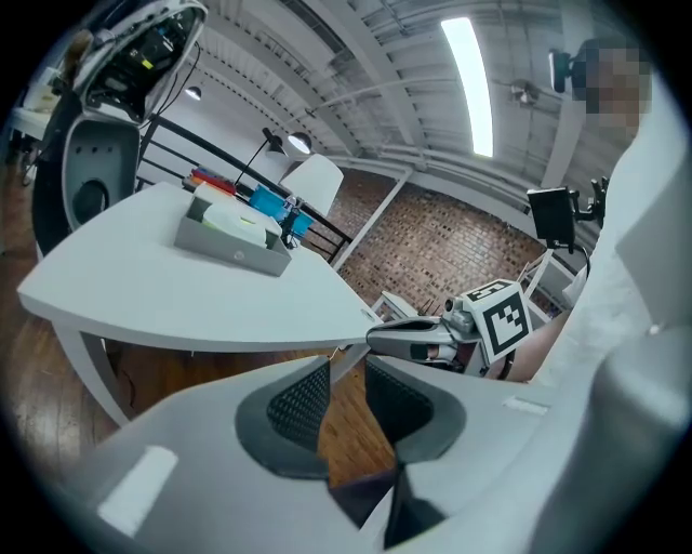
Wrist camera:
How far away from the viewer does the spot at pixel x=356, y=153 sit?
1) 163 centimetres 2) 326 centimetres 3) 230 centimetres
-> 2
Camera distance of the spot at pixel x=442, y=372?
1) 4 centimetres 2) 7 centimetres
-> 2
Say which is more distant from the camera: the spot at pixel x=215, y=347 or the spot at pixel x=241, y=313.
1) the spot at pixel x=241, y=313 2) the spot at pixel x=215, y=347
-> 1
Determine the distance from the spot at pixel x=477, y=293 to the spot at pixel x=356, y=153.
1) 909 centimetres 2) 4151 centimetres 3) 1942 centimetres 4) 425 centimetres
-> 4
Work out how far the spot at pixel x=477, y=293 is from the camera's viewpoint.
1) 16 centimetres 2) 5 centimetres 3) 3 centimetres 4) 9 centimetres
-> 1
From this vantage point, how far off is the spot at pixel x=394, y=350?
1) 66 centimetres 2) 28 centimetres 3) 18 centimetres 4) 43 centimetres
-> 3
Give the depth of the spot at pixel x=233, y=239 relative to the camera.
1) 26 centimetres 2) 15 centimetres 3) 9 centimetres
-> 1
